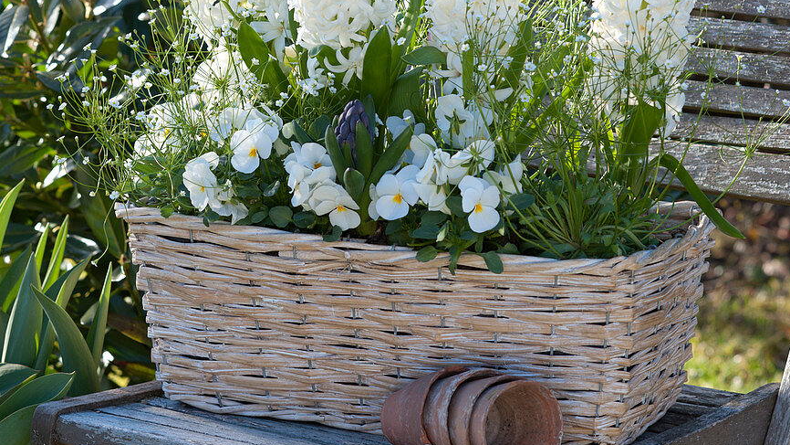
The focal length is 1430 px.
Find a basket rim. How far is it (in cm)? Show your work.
Location: (404, 255)
Edge pixels: (115, 211), (701, 238)
Size in pixels = √((701 − 115)² + (238 − 211)²) = 587 px
Actual size ≈ 43.3 cm
Depth = focal length × actual size / size in pixels = 1430 × 43.3 / 587 = 105.5 cm
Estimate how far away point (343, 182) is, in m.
1.025
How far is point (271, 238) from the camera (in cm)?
107.1
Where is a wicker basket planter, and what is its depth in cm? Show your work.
Location: (411, 324)
Edge pixels: (147, 308), (689, 341)
Size in pixels = √((689 − 147)² + (341 − 308)²) = 543 px
Actual size ≈ 41.0 cm
Depth = focal length × actual size / size in pixels = 1430 × 41.0 / 543 = 108.0 cm
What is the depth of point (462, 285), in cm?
104.7
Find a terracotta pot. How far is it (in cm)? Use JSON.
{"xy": [464, 417], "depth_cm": 98.8}
